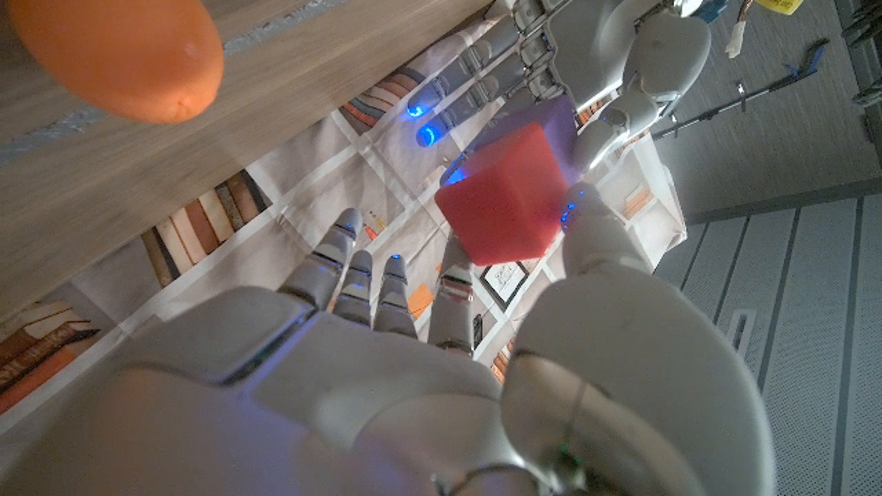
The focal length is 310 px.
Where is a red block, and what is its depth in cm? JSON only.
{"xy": [500, 205], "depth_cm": 12.5}
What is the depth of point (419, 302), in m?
0.595
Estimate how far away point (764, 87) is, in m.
1.342
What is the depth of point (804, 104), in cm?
129.8
